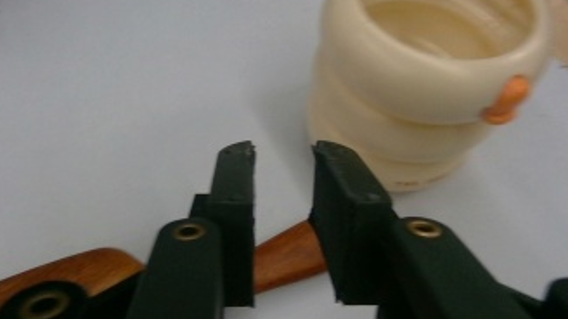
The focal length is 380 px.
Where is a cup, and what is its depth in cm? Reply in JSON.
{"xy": [418, 78], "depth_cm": 14.9}
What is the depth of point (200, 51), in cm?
28.5
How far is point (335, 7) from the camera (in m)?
0.17
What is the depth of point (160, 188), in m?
0.23
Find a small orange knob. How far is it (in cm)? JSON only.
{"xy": [506, 99], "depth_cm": 15.0}
